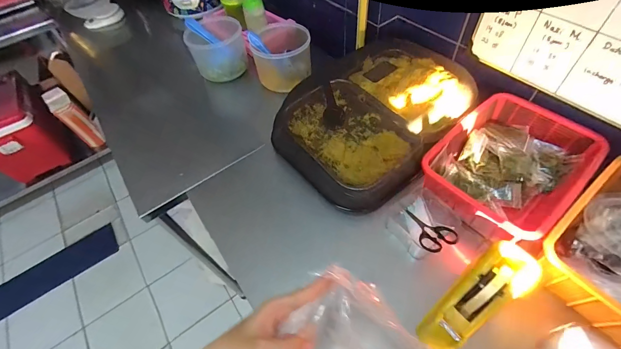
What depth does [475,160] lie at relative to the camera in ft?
2.063

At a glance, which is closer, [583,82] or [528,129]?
[583,82]

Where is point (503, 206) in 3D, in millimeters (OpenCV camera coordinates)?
(388, 65, 595)

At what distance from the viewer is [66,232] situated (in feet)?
5.674

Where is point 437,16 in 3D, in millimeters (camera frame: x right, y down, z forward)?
(322, -399, 749)

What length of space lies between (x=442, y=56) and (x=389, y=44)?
0.145m

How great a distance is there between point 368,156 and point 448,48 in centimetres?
38.1

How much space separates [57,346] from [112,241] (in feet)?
1.669

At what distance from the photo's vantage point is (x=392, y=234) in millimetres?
595

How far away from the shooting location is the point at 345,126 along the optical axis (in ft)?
2.396

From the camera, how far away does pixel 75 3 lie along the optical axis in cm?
115.7

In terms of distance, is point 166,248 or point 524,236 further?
point 166,248

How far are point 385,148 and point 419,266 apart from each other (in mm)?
257

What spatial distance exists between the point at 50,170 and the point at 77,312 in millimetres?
887

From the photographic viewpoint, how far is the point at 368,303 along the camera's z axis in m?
0.370

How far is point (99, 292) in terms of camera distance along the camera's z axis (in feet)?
4.807

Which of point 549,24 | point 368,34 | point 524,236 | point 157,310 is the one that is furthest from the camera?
point 157,310

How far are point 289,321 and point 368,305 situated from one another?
110mm

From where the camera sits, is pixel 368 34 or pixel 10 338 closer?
pixel 368 34

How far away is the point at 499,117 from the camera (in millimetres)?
685

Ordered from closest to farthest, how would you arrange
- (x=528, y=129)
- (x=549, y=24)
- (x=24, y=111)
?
(x=549, y=24) < (x=528, y=129) < (x=24, y=111)

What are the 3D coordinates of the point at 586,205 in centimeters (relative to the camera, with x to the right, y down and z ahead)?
(47.4, 5.3, 50.8)

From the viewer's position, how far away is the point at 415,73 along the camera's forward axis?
0.709 m
